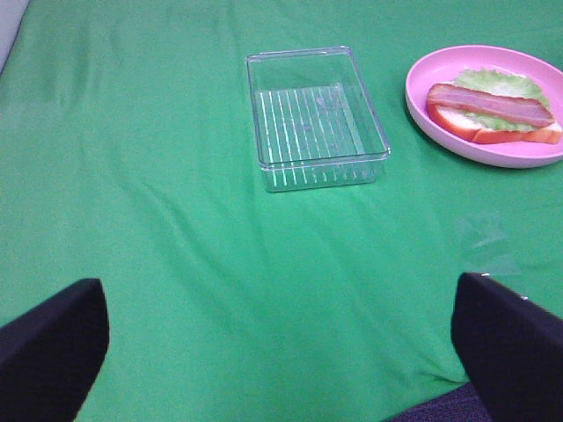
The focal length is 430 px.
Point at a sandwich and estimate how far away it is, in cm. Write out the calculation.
Position in the image: (486, 105)
Opposite edges: (426, 106), (548, 106)
Span in pixels = 548 - 426 = 122 px
True span ≈ 13.9 cm
Distance = focal length · true span / span in pixels = 430 · 13.9 / 122 = 49.0 cm
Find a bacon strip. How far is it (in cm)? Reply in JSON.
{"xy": [519, 110], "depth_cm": 49.9}
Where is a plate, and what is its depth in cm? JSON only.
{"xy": [442, 65], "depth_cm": 57.7}
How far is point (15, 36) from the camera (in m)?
0.655
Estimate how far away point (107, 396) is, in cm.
33.6
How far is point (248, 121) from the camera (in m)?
0.535
